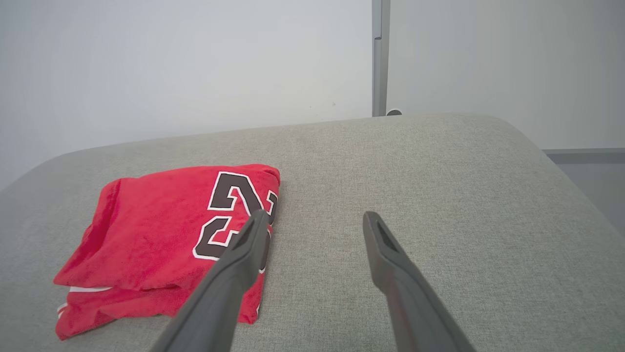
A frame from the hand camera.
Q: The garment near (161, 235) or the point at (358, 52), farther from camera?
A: The point at (358, 52)
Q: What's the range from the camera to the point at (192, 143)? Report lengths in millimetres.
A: 459 mm
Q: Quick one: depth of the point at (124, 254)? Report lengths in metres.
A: 0.223 m
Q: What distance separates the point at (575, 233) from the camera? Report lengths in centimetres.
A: 21.9 cm
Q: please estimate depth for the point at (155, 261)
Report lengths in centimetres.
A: 21.9 cm
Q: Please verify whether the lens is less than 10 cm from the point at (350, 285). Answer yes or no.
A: No
